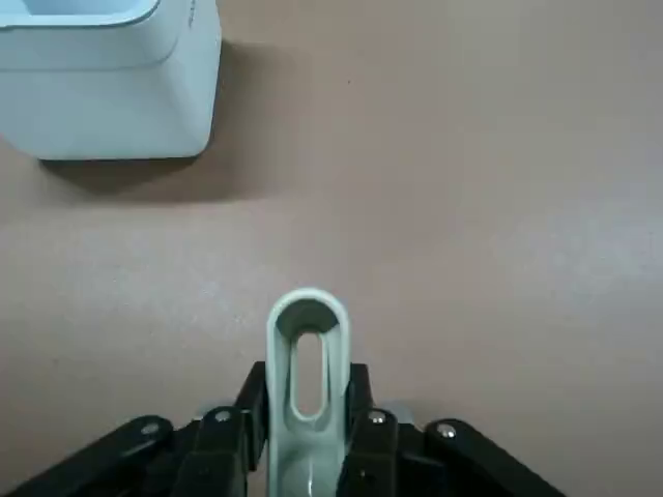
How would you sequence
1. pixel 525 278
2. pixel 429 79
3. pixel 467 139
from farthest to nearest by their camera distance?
1. pixel 429 79
2. pixel 467 139
3. pixel 525 278

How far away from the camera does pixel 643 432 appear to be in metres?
0.23

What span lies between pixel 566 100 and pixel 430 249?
18.7 centimetres

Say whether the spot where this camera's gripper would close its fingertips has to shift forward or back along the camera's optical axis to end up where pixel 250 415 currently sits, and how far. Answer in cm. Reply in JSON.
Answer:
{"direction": "back", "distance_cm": 4.2}

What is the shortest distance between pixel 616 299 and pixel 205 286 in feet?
0.89

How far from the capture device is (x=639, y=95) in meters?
0.34

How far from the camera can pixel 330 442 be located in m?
0.14

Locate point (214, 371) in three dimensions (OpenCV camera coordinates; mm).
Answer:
(-72, 71, 243)

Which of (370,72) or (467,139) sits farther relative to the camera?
(370,72)

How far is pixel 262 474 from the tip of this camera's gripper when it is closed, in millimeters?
103

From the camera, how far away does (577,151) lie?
312mm

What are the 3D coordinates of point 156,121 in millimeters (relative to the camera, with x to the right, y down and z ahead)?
(-114, -86, 258)

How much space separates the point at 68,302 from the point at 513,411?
286mm

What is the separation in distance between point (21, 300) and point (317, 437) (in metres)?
0.23

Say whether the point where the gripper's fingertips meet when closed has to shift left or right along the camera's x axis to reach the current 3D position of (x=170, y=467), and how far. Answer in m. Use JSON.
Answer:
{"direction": "left", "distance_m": 0.029}

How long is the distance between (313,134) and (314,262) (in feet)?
0.36

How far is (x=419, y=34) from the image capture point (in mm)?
361

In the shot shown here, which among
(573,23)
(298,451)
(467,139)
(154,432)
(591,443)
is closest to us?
(154,432)

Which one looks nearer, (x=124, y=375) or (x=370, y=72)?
(x=124, y=375)

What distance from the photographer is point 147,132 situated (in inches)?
10.49

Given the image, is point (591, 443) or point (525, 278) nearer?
point (591, 443)

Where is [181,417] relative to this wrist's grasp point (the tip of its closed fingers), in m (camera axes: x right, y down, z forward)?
(-0.080, 0.045, 0.076)

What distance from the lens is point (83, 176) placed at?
296 mm

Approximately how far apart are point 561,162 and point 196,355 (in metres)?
0.30

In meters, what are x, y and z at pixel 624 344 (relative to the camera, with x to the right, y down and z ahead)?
(0.185, 0.057, 0.253)

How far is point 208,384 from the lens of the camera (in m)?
0.24

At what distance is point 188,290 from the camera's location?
0.26 meters
